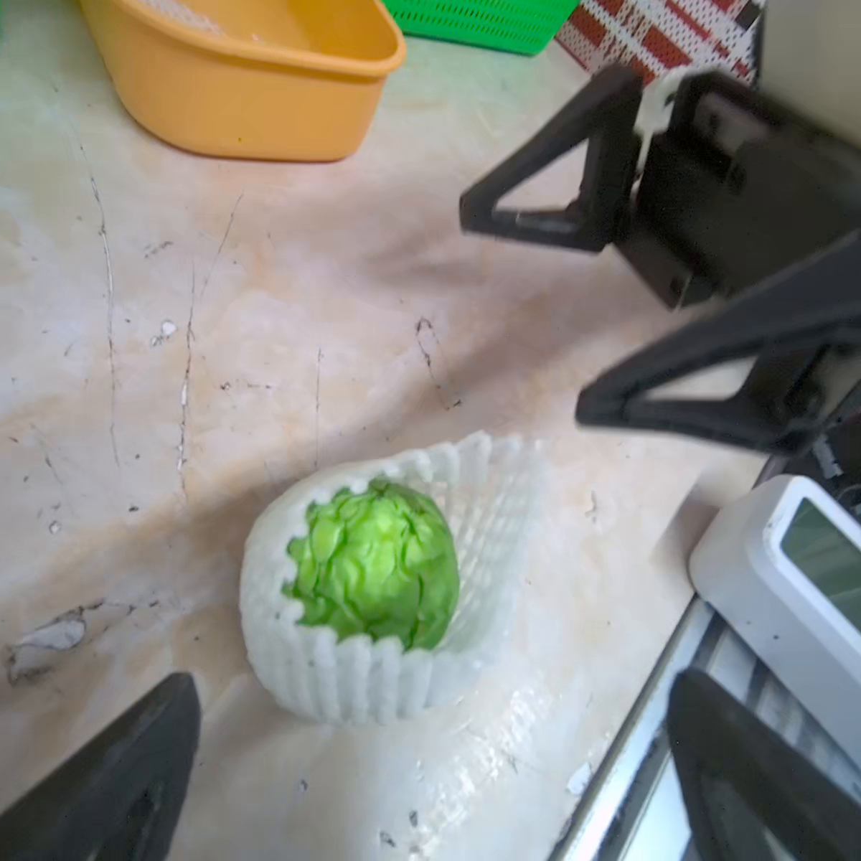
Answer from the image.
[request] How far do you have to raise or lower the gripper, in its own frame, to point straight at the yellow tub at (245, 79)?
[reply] Up 4.8 in
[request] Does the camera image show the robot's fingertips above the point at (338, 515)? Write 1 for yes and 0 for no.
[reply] 0
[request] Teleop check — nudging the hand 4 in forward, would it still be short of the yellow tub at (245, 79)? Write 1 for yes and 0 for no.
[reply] 1
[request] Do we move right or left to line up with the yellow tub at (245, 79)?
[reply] Left
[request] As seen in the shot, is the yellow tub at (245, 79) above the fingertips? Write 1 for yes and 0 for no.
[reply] 1
